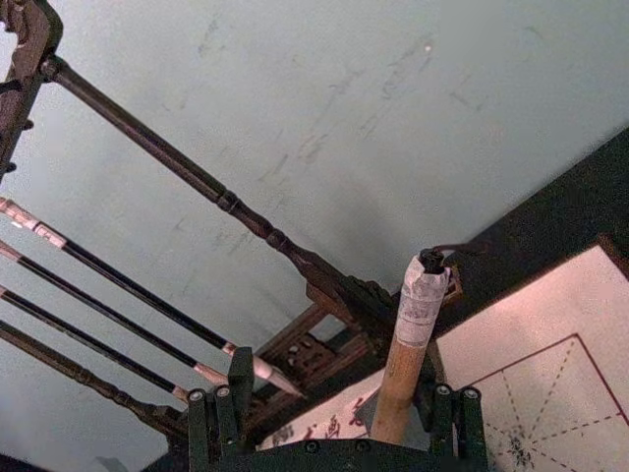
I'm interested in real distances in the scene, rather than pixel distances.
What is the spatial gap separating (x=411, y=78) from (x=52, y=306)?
517mm

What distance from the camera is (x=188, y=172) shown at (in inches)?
9.39

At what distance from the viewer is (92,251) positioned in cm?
44.3

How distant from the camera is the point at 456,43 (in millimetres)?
283

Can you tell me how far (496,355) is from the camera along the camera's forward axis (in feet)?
0.857

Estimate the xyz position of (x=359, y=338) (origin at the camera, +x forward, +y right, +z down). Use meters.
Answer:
(0.300, 0.036, 0.079)

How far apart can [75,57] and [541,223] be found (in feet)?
1.330

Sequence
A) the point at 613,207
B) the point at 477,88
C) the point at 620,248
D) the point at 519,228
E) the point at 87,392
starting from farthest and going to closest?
1. the point at 87,392
2. the point at 519,228
3. the point at 477,88
4. the point at 613,207
5. the point at 620,248

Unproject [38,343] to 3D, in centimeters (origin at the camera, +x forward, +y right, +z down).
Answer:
(35.0, -25.0, 9.8)

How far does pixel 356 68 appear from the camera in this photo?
11.82 inches

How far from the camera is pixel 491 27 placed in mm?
274

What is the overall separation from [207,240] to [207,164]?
0.292ft

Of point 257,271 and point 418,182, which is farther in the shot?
point 257,271

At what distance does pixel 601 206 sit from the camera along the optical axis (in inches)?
10.63

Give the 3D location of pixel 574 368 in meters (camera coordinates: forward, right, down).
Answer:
(0.216, 0.148, 0.074)

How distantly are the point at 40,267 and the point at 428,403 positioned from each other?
28.7 cm

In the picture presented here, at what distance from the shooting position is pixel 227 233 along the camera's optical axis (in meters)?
0.406

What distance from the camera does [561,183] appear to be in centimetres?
31.6

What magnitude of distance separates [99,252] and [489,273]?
0.411 meters

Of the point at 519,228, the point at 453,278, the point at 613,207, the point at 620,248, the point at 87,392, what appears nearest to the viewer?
the point at 620,248

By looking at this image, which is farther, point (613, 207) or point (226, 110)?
point (226, 110)

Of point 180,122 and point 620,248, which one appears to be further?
point 180,122

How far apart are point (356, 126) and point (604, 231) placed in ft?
0.639
